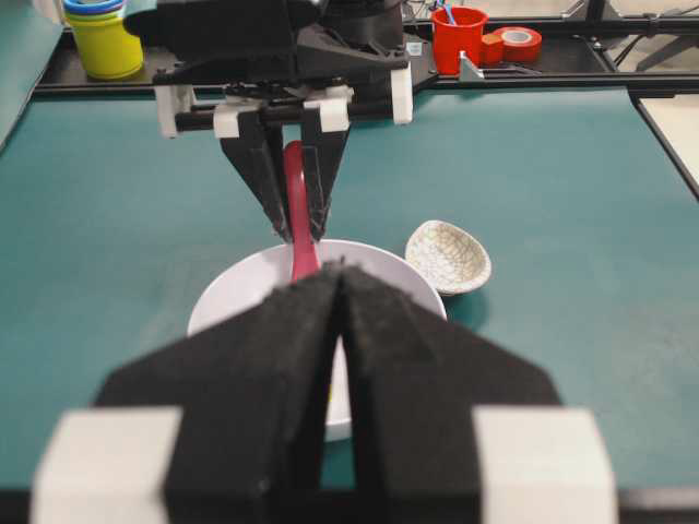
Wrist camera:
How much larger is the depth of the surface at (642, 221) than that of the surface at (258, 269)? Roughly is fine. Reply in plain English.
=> Roughly 4 inches farther from the camera.
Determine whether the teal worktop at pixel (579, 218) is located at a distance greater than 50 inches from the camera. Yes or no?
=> no
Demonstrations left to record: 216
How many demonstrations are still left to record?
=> 216 demonstrations
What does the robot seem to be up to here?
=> A robot gripper is holding a red utensil over a round white dish.
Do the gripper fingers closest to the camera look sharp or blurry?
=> Blurry
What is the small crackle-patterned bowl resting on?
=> Table
